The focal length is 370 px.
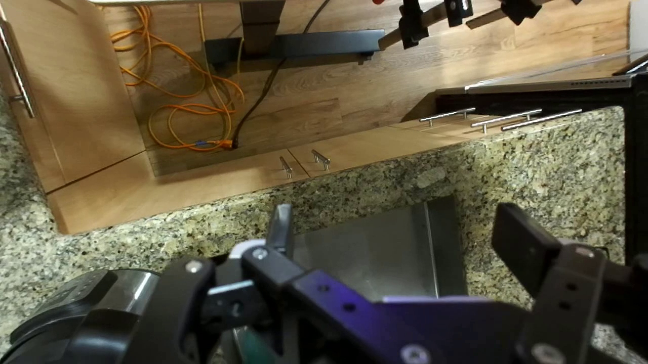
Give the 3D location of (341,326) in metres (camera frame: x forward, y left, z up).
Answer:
(0.079, -0.003, -0.031)

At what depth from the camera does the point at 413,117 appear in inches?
63.69

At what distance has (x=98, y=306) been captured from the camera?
47.1cm

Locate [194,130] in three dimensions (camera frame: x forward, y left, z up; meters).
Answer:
(1.415, 0.502, 0.201)

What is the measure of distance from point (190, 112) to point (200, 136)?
0.095m

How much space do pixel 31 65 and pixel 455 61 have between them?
4.823 ft

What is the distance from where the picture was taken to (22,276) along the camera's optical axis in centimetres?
62.2

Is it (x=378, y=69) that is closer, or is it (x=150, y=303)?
(x=150, y=303)

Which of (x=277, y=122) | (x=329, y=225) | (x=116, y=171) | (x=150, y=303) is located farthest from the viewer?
(x=277, y=122)

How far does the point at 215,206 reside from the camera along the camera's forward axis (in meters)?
0.649

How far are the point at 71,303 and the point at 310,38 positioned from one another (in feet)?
3.821

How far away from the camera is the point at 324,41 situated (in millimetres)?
1383

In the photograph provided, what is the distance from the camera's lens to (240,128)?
1.459 metres

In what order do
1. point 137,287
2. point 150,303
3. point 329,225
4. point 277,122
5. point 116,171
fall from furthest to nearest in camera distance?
point 277,122 → point 116,171 → point 329,225 → point 137,287 → point 150,303

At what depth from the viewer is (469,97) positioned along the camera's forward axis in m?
1.347

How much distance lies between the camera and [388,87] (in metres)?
1.565

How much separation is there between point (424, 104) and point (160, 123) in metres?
1.076

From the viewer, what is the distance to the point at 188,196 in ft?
2.442

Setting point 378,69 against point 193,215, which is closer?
point 193,215

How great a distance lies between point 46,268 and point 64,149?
250mm

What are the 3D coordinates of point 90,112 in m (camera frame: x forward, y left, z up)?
(0.939, 0.595, 0.178)

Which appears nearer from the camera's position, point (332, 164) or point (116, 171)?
point (332, 164)

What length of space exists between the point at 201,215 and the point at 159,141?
2.876 ft
